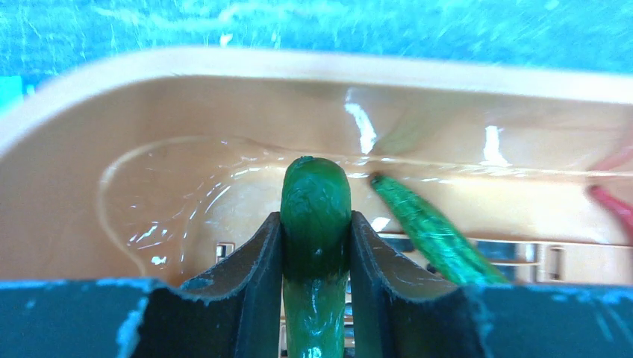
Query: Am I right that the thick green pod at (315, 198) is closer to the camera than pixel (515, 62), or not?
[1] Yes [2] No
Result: 1
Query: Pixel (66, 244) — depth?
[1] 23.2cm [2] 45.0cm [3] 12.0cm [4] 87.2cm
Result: 3
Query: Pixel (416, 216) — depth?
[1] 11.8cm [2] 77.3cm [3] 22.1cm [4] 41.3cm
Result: 3
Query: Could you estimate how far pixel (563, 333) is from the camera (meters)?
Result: 0.032m
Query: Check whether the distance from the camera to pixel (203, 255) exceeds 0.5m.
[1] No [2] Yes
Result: 1
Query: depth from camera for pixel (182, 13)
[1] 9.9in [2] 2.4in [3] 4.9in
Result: 1
